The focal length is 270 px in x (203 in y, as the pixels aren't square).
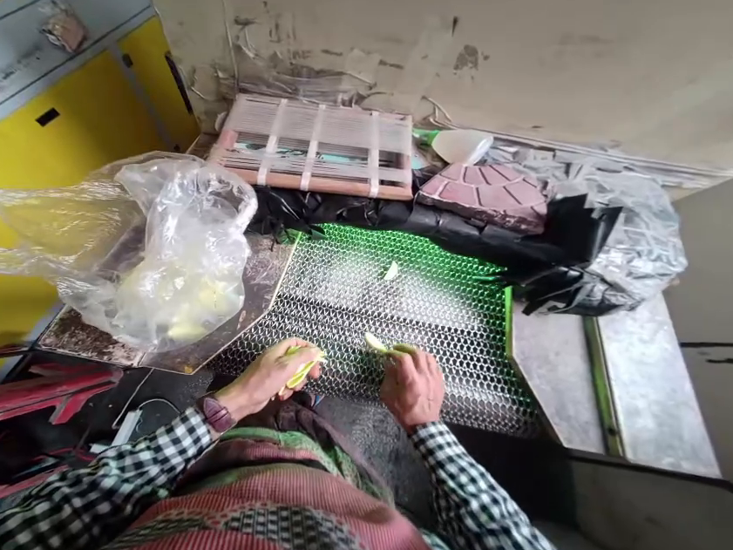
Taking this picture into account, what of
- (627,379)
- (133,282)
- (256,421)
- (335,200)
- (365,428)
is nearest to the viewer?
(133,282)

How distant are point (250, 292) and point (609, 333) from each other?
0.644 m

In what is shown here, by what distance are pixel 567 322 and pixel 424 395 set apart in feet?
1.168

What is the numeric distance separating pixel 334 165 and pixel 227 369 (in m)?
0.480

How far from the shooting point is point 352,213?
15.83 inches

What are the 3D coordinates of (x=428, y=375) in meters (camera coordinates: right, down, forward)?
(0.085, 0.192, 0.427)

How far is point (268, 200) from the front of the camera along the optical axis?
38.4 cm

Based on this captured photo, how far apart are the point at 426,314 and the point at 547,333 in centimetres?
20.9

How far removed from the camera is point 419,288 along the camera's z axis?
0.573 meters

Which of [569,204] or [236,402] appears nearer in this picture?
[236,402]

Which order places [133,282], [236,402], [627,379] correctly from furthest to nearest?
1. [627,379]
2. [236,402]
3. [133,282]

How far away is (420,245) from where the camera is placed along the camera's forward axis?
615 mm

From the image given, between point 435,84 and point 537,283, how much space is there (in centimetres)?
45.2

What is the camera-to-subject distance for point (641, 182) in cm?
57.0

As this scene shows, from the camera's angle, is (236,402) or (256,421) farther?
(256,421)

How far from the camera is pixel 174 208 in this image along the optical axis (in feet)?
0.833

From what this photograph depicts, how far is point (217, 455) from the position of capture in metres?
0.307

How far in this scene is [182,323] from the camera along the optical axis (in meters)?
0.347

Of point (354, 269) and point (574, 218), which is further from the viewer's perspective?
point (354, 269)

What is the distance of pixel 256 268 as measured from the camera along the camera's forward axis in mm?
470

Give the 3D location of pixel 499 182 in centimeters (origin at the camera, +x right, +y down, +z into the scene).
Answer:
(19.9, -19.0, 46.4)

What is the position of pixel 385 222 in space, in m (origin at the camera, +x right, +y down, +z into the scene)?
(0.025, -0.104, 0.417)

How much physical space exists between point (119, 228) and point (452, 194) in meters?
0.538
